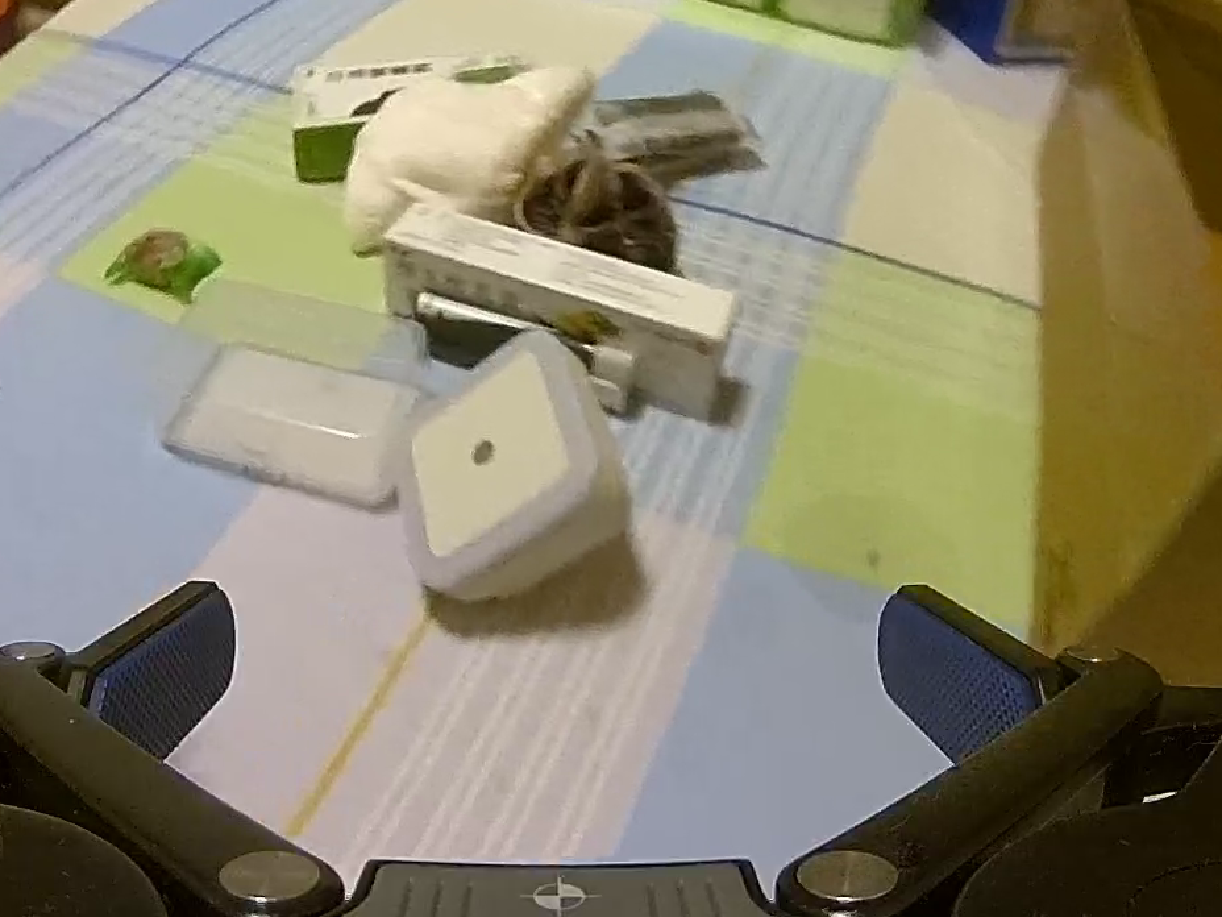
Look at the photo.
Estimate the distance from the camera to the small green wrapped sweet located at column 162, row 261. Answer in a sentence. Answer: Relative to the camera, the small green wrapped sweet located at column 162, row 261 sits at a depth of 14.5 inches.
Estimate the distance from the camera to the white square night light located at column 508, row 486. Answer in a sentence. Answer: Relative to the camera, the white square night light located at column 508, row 486 sits at a depth of 10.3 inches.
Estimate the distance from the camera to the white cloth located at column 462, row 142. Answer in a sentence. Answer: Relative to the camera, the white cloth located at column 462, row 142 sits at a depth of 14.9 inches.
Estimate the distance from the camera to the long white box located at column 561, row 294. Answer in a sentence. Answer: Relative to the camera, the long white box located at column 561, row 294 sits at a depth of 13.1 inches.
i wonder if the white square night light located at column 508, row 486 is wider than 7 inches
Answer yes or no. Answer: no
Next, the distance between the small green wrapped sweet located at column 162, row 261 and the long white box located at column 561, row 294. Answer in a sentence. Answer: A straight line from the small green wrapped sweet located at column 162, row 261 to the long white box located at column 561, row 294 would be 6.4 inches long.
